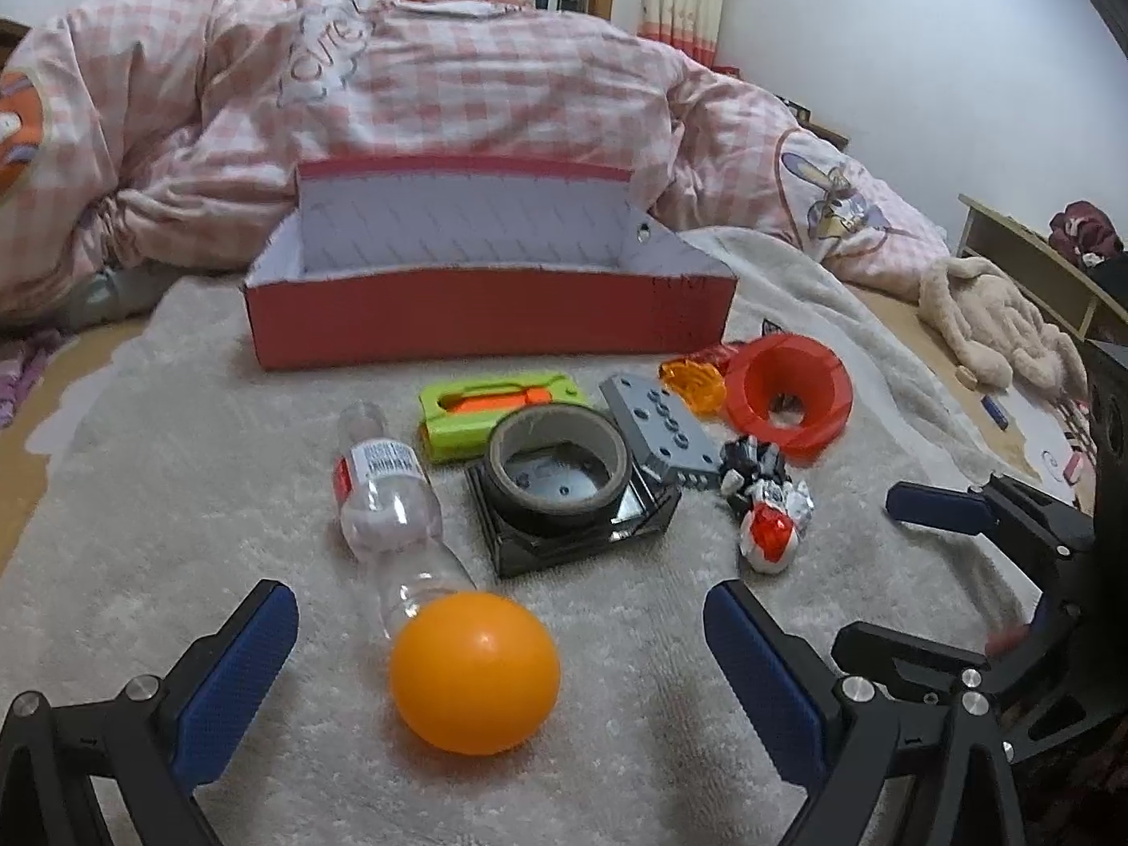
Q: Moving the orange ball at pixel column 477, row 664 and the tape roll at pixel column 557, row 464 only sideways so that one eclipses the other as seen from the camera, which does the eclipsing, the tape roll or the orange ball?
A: the orange ball
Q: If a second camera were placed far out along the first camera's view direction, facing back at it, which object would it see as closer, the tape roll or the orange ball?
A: the tape roll
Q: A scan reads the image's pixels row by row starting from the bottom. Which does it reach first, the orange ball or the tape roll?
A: the orange ball
